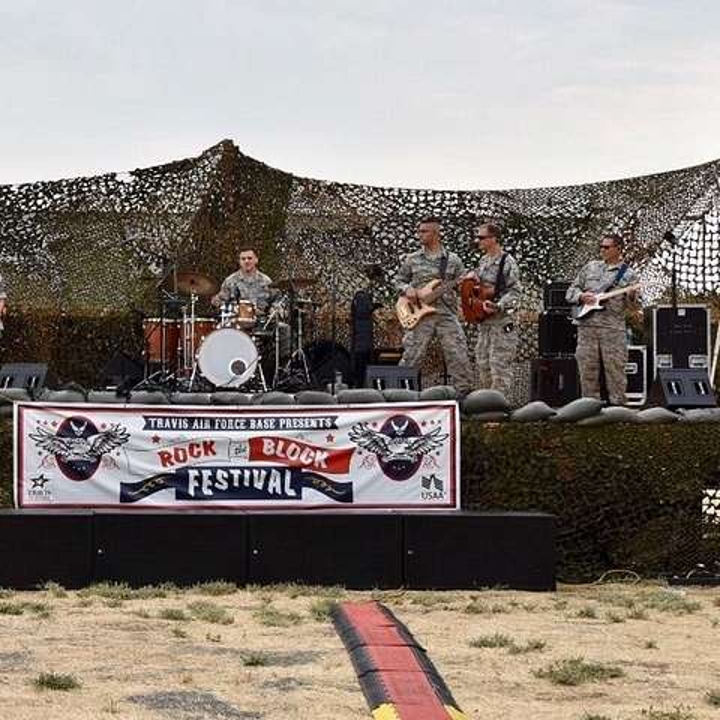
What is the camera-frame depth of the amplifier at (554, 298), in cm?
1662.5
